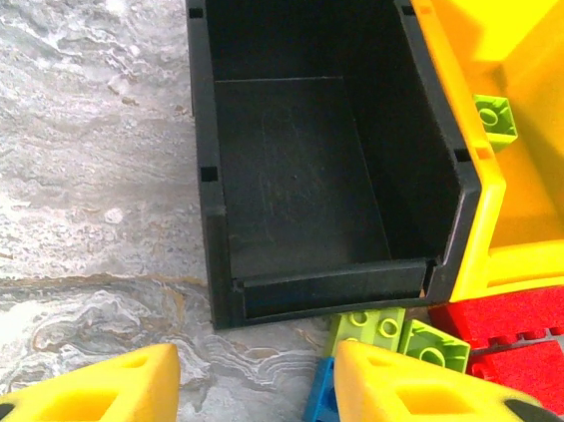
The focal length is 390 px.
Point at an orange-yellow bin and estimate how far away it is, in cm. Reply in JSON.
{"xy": [494, 29], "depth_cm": 25.8}
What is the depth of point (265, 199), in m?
0.240
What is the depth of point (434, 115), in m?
0.181
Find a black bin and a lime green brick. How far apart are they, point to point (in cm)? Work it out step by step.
Black bin: at (338, 181), depth ≈ 24.9 cm
Lime green brick: at (425, 343), depth ≈ 20.2 cm
Difference across the image ≈ 9.5 cm
Depth difference = 24.9 - 20.2 = 4.7 cm
Distance = sqrt(difference across the image^2 + depth difference^2) = sqrt(9.5^2 + 4.7^2) = 10.6 cm
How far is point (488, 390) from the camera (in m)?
0.065
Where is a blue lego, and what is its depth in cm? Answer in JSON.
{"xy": [320, 411], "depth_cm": 18.1}
